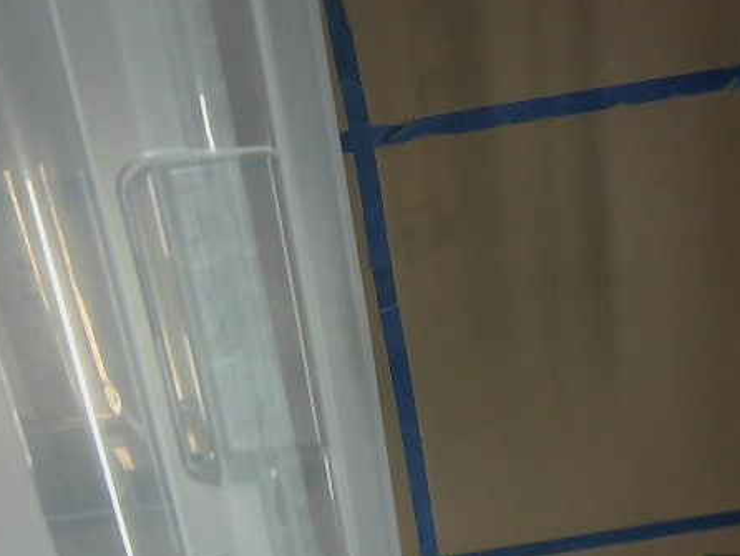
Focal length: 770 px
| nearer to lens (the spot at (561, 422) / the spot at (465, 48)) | spot at (465, 48) |
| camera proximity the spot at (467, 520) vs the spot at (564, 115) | spot at (564, 115) |
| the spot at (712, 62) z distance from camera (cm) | 35.2 |
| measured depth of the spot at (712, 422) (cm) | 40.5 |
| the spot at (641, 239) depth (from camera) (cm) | 37.6 |
